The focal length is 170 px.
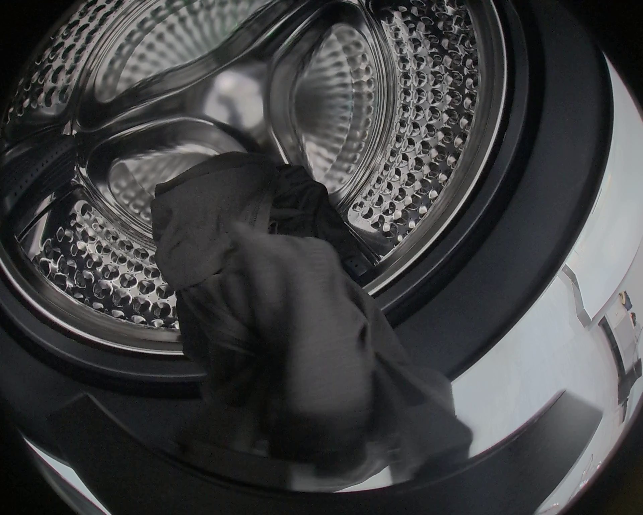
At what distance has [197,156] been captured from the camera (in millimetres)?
172

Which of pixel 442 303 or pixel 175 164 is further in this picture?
pixel 175 164

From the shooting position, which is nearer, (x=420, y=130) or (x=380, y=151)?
(x=420, y=130)

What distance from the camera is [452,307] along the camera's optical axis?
0.092m

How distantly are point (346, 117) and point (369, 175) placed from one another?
0.114 meters

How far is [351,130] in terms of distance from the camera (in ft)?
0.895

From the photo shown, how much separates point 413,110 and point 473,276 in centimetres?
26.9

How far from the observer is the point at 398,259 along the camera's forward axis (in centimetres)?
12.8

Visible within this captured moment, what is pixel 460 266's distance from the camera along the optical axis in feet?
0.313

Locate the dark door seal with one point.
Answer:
(529, 241)

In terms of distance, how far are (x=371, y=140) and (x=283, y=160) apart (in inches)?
7.31

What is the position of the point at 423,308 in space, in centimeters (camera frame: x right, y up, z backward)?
(6.9, -3.4, -10.4)

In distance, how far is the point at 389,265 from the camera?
132 mm

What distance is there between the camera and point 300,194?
0.208 meters

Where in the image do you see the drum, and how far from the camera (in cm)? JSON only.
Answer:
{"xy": [416, 133], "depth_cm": 21.1}

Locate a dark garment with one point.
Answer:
(288, 334)

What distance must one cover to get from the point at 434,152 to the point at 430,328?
233mm

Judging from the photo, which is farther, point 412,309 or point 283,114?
point 283,114

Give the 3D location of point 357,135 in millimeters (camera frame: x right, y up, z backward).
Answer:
(70, 230, -284)

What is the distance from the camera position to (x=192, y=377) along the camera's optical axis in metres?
0.072
